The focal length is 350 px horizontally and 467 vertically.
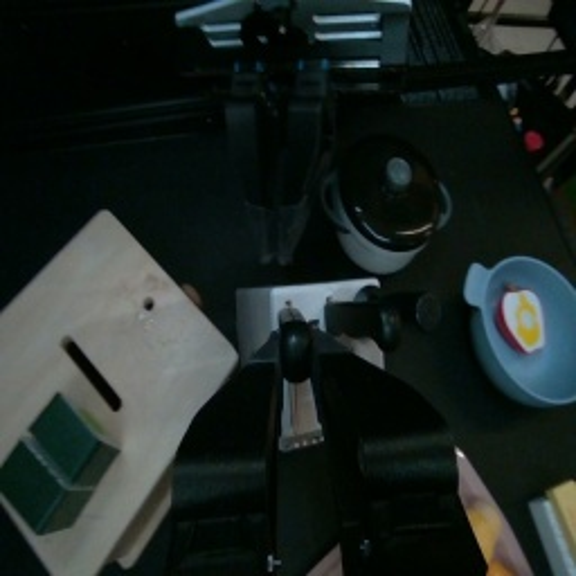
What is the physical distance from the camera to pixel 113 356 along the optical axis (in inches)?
9.63

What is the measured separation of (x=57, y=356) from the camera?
0.787ft

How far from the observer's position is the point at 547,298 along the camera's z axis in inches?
15.32

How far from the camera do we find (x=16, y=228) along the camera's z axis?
378 mm

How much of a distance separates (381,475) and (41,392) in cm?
24.4

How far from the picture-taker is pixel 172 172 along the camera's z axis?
1.390ft

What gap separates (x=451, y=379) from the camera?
385 millimetres

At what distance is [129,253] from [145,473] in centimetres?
12.2

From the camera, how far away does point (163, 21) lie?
0.50 metres

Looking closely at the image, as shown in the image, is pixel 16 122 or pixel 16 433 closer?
pixel 16 433

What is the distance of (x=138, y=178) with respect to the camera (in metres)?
0.41

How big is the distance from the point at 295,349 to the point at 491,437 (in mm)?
338

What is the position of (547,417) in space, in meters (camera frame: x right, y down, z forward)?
(0.285, 0.104, 0.384)

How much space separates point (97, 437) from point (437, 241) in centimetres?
39.4

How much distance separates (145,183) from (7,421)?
24.8 centimetres

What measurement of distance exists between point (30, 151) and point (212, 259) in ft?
0.79

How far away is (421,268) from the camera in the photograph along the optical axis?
0.42m

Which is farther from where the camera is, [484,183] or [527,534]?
[484,183]

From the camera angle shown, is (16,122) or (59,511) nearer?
(59,511)

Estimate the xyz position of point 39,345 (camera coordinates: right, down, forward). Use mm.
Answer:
(-172, 28, 240)

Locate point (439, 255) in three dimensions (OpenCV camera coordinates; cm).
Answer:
(18.5, -3.3, 43.2)

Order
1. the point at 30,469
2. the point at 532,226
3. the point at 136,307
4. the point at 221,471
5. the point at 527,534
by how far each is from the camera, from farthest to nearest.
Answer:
the point at 532,226
the point at 527,534
the point at 136,307
the point at 30,469
the point at 221,471

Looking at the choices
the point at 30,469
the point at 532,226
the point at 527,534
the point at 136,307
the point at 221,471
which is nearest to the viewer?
the point at 221,471
